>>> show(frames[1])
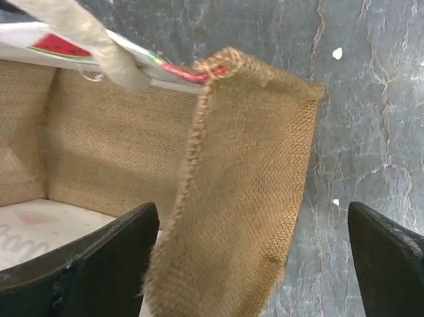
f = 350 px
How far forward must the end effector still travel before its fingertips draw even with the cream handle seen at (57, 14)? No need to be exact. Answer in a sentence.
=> To be level with the cream handle seen at (57, 14), the gripper must still advance 1 centimeter.
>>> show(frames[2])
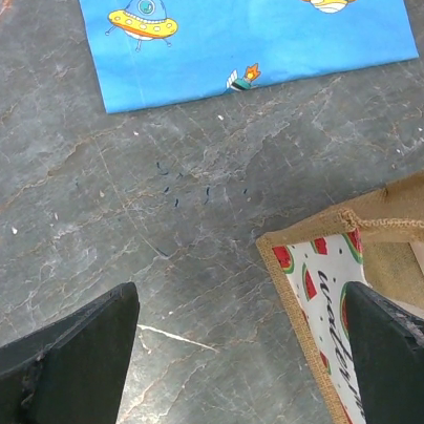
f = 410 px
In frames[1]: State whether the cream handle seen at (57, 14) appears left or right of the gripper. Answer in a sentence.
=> Relative to the gripper, the cream handle seen at (57, 14) is on the left.
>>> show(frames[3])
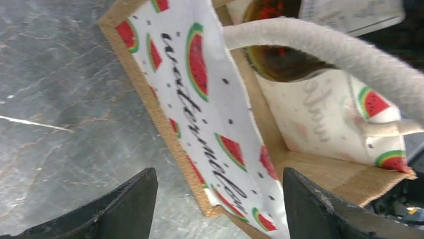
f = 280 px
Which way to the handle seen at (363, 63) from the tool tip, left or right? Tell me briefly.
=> The handle seen at (363, 63) lies to the gripper's right.
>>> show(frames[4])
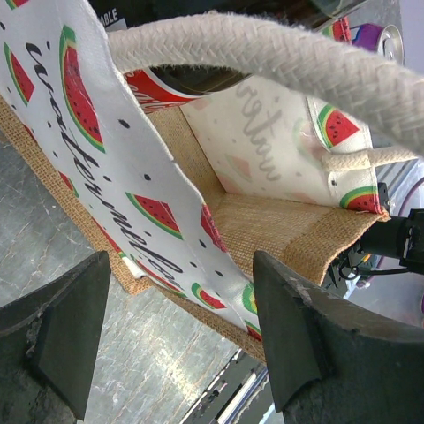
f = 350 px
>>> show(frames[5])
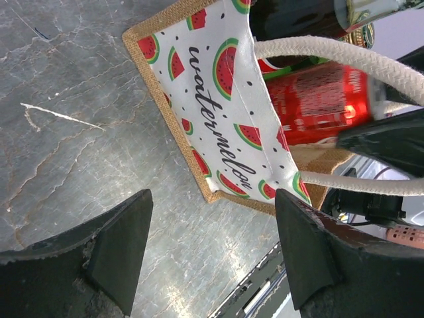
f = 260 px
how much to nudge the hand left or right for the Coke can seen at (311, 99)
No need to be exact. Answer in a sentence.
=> The lateral shift required before the jaws line up with the Coke can seen at (311, 99) is 7 centimeters to the right.
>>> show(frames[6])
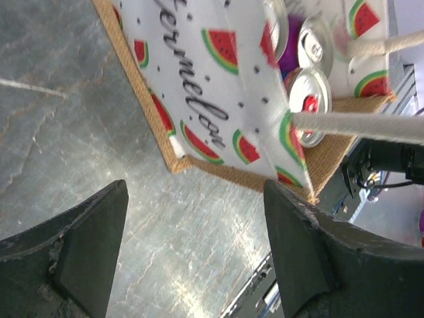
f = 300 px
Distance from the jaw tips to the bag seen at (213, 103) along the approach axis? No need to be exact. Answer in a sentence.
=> For the fingertips to be even with the bag seen at (213, 103), the arm must advance 7 centimeters.
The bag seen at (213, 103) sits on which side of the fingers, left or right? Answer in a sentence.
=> The side of the gripper that the bag seen at (213, 103) is on is the right.
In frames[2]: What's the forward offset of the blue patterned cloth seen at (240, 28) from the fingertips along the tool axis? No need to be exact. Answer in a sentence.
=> Counting only the direction the gripper points, the blue patterned cloth seen at (240, 28) is ahead of the jaw tips by 28 centimeters.
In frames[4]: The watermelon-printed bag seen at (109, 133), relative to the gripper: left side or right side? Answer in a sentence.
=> To grasp the watermelon-printed bag seen at (109, 133), the jaws have to slide left.
